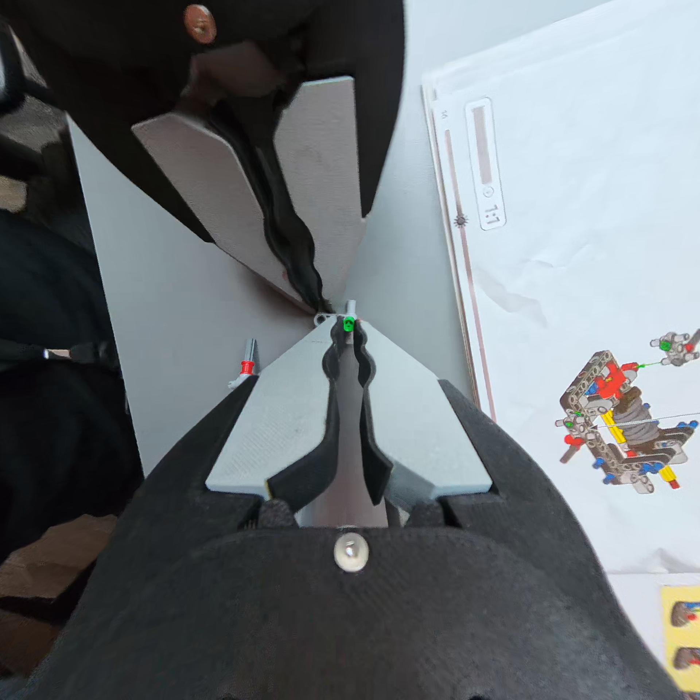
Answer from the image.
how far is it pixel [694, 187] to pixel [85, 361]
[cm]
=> ~39.3 centimeters
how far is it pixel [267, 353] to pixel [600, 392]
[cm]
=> ~17.9 centimeters
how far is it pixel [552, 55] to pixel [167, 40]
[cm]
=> ~14.8 centimeters
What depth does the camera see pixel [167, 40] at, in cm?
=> ~6.6 centimeters
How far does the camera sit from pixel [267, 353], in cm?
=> ~18.2 centimeters
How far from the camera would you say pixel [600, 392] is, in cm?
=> ~14.4 centimeters
